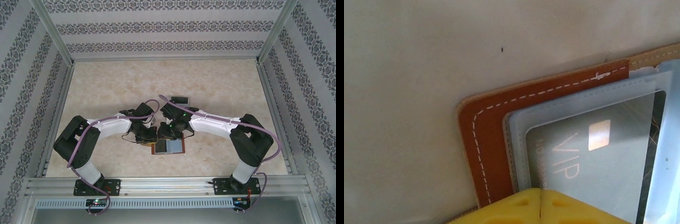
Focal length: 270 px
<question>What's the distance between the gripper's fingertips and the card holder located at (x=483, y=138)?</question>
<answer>35 mm</answer>
